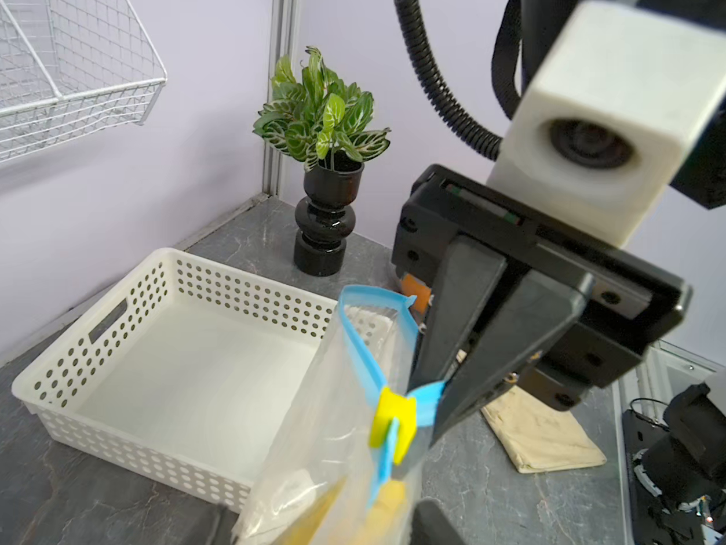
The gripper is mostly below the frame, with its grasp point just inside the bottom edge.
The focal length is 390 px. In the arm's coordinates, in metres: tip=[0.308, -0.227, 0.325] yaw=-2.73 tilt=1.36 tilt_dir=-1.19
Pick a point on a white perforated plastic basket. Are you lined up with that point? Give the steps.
White perforated plastic basket: pixel (164, 385)
Where the gripper would land if lowered vertically: below the image
Error right in the image ≈ -0.149 m
Error up in the image ≈ 0.273 m
Image right, in the arm's axes = (cos(yaw), sin(yaw)) = (cos(-2.73), sin(-2.73)) = (-0.916, -0.400)
Image up, in the arm's axes = (-sin(yaw), cos(yaw)) = (0.400, -0.916)
Move = error right × image right + error up × image up = -0.149 × (-0.916, -0.400) + 0.273 × (0.400, -0.916) = (0.246, -0.190) m
Target = tip + move = (0.308, -0.227) + (0.246, -0.190) = (0.554, -0.417) m
Distance to move = √(0.246² + (-0.190)²) = 0.311 m
Lined up (within 0.02 m)? 0.311 ≥ 0.02, so no
